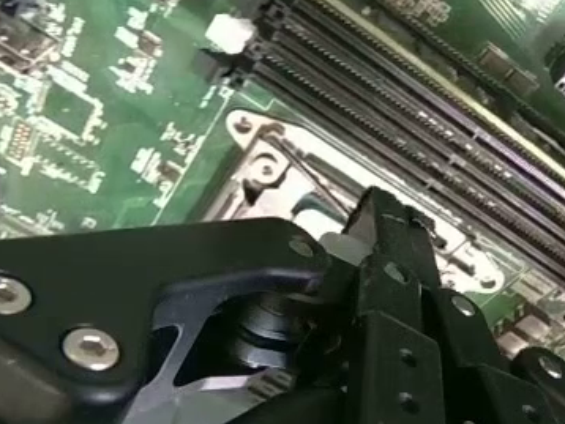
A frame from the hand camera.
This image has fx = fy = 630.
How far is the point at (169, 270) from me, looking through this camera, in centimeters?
Looks like 9.1 cm.
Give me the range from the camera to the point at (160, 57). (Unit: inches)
7.1 in from the camera.
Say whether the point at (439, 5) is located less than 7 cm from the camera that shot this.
no
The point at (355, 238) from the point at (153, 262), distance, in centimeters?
About 6.6 cm.
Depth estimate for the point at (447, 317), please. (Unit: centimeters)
Estimated at 11.3 cm.
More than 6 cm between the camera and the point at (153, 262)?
yes
